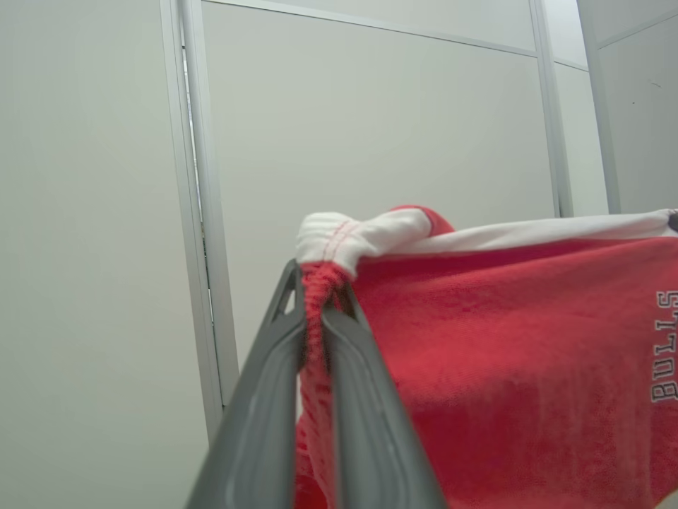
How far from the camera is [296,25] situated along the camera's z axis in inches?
26.52

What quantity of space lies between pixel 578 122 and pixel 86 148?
125.2 cm

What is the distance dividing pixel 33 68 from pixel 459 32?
2.988 feet

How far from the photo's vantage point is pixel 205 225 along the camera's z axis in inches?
23.53

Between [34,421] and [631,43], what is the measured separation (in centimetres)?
140.8

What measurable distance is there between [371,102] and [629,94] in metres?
0.613

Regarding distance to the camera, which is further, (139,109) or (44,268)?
(139,109)

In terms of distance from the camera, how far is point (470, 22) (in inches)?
34.82

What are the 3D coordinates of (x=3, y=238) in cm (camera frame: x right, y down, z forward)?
(-48.1, -2.2, 45.4)

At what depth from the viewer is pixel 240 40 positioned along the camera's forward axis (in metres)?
0.621

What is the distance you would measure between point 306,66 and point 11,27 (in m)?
0.482

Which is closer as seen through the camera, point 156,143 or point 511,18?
point 156,143

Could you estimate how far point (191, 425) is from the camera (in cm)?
58.1

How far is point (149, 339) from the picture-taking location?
1.805ft

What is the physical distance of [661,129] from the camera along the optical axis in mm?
770

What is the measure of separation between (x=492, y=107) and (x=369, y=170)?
0.453 metres

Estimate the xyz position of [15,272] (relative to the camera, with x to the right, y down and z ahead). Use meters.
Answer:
(-0.469, 0.027, 0.461)

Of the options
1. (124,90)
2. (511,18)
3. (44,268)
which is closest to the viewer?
(44,268)

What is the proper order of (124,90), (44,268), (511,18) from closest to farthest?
(44,268) < (124,90) < (511,18)

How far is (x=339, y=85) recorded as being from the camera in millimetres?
719

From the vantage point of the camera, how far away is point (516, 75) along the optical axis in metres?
0.991

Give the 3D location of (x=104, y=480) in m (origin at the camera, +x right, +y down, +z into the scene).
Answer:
(-0.367, 0.356, 0.515)
